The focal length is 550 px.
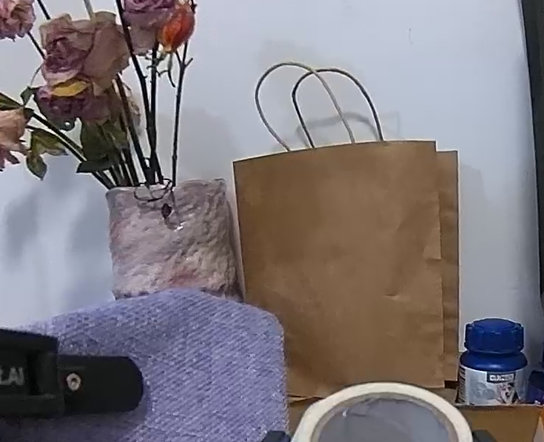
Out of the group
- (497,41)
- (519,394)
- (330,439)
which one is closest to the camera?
(330,439)

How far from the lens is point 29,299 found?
776mm

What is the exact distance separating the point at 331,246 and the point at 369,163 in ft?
0.265

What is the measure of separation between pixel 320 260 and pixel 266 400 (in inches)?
10.44

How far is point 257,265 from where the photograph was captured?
53.9cm

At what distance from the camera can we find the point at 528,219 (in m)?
0.477

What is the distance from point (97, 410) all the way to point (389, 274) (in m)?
0.341

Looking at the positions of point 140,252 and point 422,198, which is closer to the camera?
point 422,198

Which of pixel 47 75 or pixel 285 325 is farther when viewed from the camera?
pixel 285 325

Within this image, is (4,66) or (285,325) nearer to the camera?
(285,325)

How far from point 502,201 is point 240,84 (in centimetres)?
30.3

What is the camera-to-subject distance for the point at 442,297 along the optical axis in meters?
0.474

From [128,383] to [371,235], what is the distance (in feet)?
1.065

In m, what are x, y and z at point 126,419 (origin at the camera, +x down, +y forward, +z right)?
(0.065, 0.177, -0.052)

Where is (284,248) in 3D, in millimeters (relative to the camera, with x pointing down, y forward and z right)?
(26, 516, 12)

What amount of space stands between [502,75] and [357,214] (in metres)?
0.196

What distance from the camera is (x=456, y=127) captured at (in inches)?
19.76

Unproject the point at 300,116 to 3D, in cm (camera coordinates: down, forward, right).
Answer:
(-10.8, 56.4, 2.6)

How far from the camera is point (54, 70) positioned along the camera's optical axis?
435 mm

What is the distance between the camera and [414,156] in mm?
457

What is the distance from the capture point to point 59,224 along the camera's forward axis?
0.735 m

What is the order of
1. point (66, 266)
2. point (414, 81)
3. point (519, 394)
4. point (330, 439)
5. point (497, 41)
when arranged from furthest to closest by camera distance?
point (66, 266) → point (414, 81) → point (497, 41) → point (519, 394) → point (330, 439)

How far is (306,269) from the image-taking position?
19.64 inches
